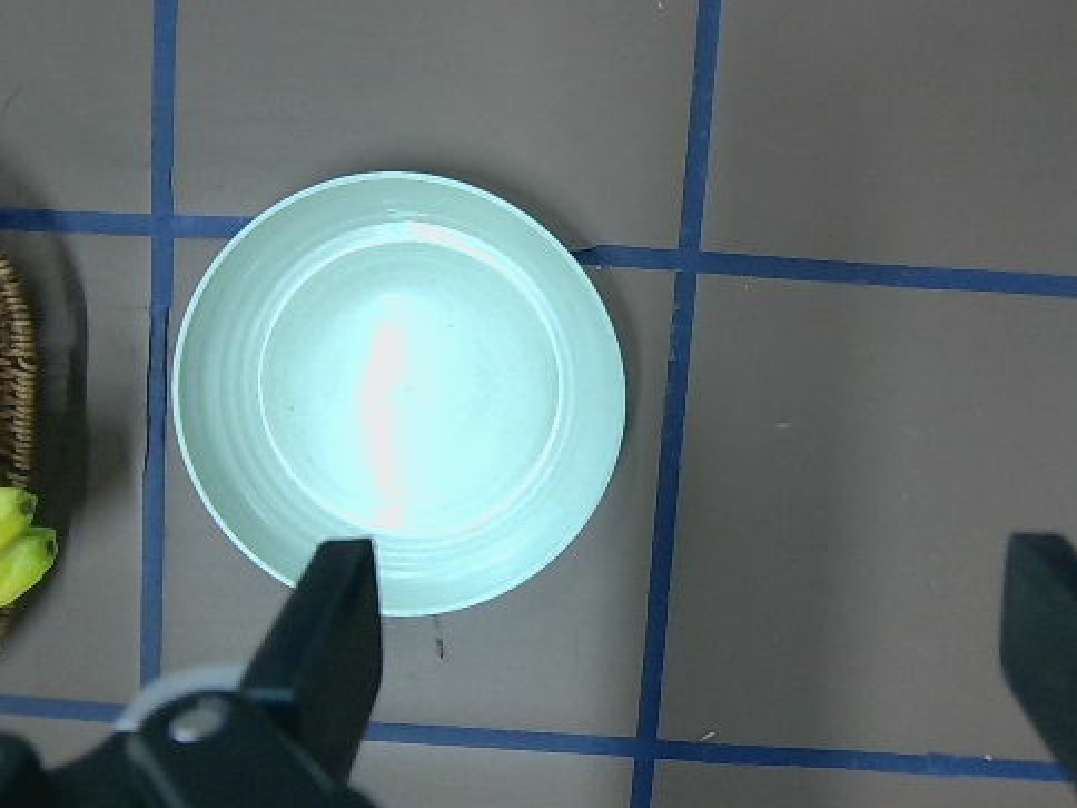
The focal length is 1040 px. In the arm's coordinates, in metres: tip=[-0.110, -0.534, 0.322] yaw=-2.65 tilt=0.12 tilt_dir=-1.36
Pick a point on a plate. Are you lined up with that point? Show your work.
Plate: pixel (397, 370)
Where the gripper would land: (633, 323)
Error right in the image ≈ -0.108 m
Error up in the image ≈ -0.019 m
Image right, in the arm's axes = (cos(yaw), sin(yaw)) = (cos(-2.65), sin(-2.65)) = (-0.882, -0.472)
Image up, in the arm's axes = (-sin(yaw), cos(yaw)) = (0.472, -0.882)
Move = error right * image right + error up * image up = -0.108 * (-0.882, -0.472) + (-0.019) * (0.472, -0.882) = (0.086, 0.068) m
Goal = tip + move = (-0.110, -0.534) + (0.086, 0.068) = (-0.024, -0.466) m
Length of the move = sqrt(0.086^2 + 0.068^2) = 0.110 m
Lined up (within 0.02 m)? 0.110 >= 0.02, so no
